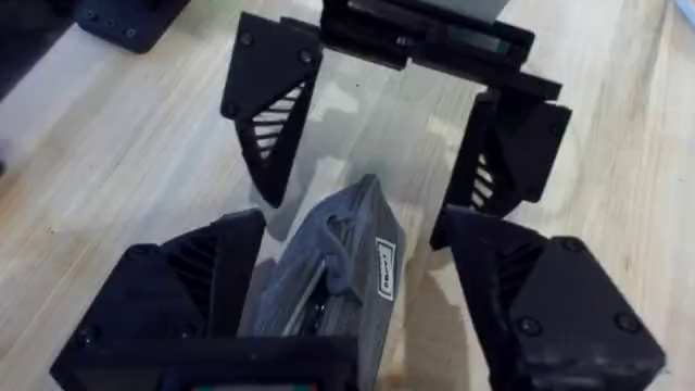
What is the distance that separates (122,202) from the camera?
296 mm

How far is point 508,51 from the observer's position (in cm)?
18.6

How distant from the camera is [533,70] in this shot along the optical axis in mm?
371

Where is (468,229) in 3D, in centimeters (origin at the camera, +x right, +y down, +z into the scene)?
(4.8, 1.7, 16.5)

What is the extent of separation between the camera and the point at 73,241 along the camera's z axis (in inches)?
11.15

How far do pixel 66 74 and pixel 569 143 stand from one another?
0.43m

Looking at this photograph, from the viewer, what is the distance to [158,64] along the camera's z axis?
0.34 m

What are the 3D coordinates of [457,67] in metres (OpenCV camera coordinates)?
(0.049, -0.057, 0.186)

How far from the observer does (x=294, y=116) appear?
21.2 centimetres

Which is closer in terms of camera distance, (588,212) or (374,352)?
(374,352)

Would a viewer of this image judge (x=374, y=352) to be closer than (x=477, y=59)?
No

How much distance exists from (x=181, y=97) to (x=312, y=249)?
204 millimetres

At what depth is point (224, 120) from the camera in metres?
0.33

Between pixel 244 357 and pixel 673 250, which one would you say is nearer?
pixel 244 357

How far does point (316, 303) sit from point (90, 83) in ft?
0.91

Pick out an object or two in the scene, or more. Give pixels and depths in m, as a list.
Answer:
- bag (348,272): 0.199 m

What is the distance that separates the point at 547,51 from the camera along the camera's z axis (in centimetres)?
38.0

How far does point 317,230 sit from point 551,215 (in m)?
0.21
